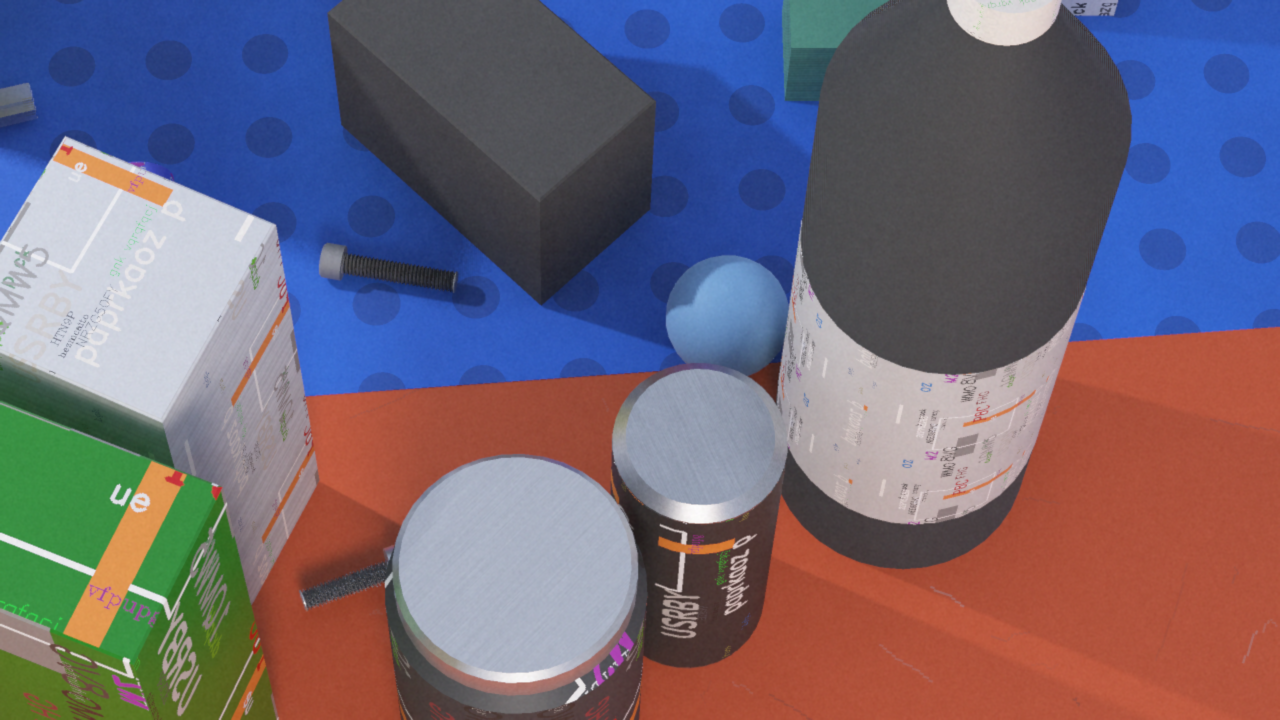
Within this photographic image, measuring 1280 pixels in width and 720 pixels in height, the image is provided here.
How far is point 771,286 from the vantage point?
109.6cm

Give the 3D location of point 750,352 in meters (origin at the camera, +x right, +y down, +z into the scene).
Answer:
(0.038, -0.003, 1.092)

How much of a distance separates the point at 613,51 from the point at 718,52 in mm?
39

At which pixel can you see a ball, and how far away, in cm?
(728, 314), 108.6 cm

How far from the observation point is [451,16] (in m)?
1.091

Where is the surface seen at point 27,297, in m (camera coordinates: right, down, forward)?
(-0.175, -0.018, 0.919)

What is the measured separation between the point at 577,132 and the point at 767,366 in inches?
4.50

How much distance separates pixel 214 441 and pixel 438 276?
182 mm

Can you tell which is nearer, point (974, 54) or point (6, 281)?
point (974, 54)

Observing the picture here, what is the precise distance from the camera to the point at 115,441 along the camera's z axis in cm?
93.5

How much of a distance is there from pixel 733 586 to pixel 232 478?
0.161 meters

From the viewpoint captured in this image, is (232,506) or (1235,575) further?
(1235,575)

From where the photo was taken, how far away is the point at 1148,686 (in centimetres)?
107.6

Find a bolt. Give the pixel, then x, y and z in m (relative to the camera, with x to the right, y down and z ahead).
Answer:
(382, 269), at (-0.090, -0.032, 1.126)

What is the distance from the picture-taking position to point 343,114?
3.774 ft

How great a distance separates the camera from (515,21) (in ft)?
3.577

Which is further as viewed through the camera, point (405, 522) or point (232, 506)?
point (232, 506)

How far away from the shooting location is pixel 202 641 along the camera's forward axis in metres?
0.928

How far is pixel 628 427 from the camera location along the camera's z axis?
3.168 feet
